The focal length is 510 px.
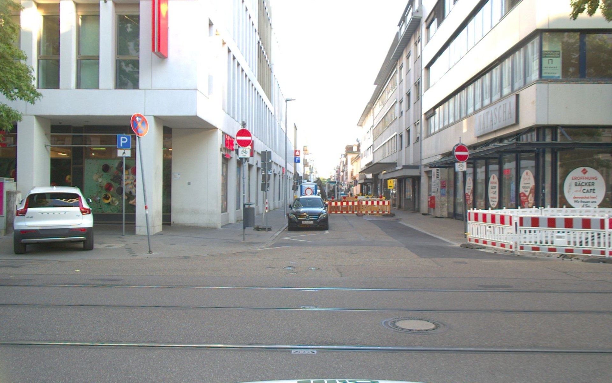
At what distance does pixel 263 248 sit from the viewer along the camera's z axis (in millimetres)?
14942

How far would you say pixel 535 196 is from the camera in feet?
59.9

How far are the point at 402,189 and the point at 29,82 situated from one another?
3540 cm

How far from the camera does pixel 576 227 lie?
1290 cm

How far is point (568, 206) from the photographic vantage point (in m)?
15.3

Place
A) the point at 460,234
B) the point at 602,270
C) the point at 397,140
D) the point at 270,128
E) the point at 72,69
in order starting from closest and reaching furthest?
the point at 602,270 < the point at 72,69 < the point at 460,234 < the point at 270,128 < the point at 397,140

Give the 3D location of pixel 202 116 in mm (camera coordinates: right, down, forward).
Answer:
(-3735, -2349, 17712)

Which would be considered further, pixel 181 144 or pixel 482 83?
pixel 482 83

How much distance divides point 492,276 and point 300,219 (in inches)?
522

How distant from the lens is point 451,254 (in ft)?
44.4

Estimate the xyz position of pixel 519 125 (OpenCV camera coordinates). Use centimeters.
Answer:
(756, -218, 1866)

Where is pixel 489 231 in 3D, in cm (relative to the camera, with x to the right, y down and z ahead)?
(517, 118, 1489)

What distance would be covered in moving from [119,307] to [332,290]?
10.5 feet

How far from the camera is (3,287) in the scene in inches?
336

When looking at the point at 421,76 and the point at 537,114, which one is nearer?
the point at 537,114

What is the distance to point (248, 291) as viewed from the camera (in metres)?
8.03

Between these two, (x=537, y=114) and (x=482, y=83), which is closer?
(x=537, y=114)

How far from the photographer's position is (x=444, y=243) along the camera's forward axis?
54.3 ft

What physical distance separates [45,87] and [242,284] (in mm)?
13249

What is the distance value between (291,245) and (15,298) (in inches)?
355

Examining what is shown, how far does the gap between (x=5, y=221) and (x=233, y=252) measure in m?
8.19

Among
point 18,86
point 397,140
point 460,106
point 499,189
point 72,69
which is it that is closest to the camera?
point 18,86

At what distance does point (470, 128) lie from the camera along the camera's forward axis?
2466 cm
